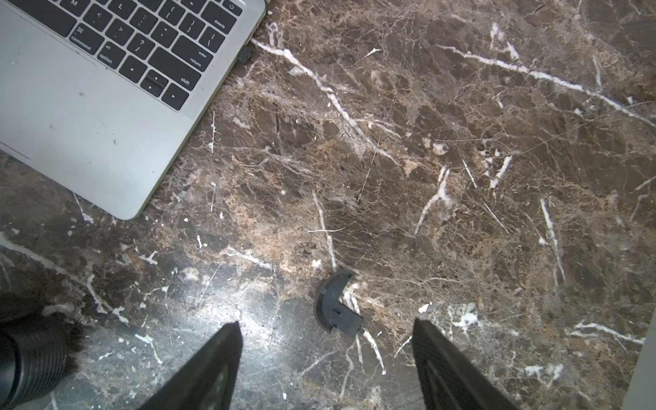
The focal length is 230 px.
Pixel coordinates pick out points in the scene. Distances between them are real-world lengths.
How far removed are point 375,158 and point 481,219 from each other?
0.12m

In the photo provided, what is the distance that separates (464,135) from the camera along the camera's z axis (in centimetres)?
23.2

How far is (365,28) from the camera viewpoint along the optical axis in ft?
0.73

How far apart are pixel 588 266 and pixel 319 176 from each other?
11.88 inches

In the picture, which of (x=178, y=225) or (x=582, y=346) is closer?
(x=178, y=225)

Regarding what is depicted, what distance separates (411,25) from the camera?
228mm

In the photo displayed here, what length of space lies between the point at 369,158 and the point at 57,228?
26.7cm

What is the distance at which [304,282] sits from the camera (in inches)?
8.21

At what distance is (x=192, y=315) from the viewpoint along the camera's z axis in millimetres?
196

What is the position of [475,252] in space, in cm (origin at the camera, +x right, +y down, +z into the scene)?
(14.9, 4.5, 23.0)

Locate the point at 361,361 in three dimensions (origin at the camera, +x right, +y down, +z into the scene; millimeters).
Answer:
(33, 136, 213)

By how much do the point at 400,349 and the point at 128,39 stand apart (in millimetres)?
345

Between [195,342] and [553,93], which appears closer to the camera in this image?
[195,342]

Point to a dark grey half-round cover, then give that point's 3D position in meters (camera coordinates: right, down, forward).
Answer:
(337,306), at (0.010, 0.088, 0.210)

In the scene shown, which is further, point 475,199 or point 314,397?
point 475,199

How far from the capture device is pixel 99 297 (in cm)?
18.8

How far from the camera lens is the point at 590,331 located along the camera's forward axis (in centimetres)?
24.4

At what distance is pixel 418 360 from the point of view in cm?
9.2

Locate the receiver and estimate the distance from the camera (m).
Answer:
(245, 55), 0.198 m
